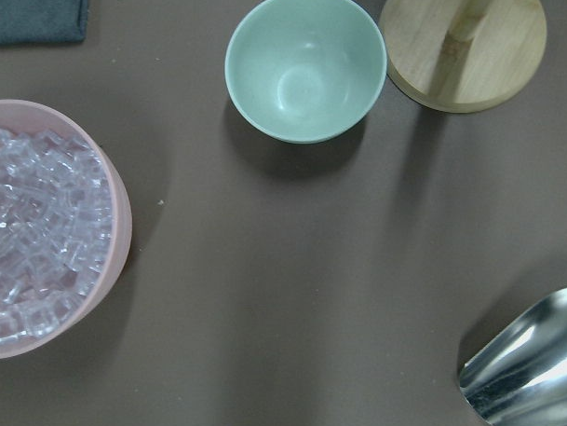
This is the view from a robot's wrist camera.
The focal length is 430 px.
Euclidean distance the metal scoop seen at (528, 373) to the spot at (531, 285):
7.3 centimeters
